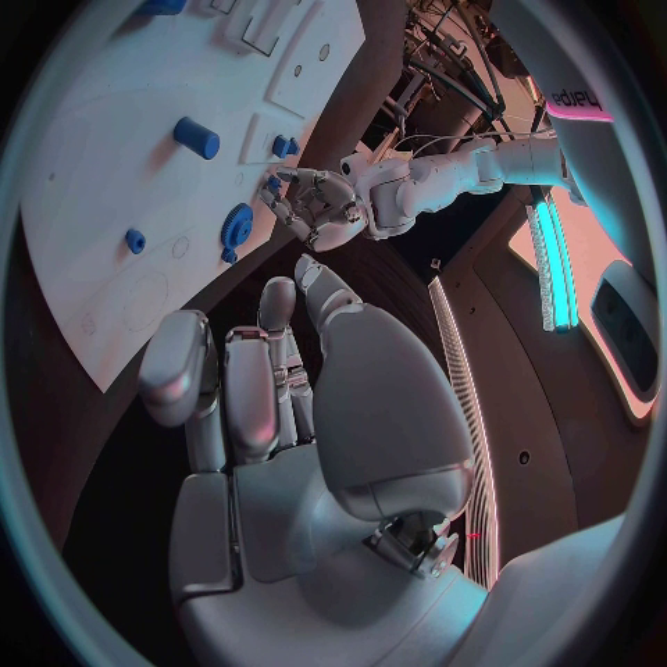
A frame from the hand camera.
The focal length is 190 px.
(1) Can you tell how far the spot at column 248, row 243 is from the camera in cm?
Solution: 32.7
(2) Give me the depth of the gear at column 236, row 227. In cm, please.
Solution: 23.6
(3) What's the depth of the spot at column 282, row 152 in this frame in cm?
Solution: 20.3
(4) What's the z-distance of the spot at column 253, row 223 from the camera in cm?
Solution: 30.1
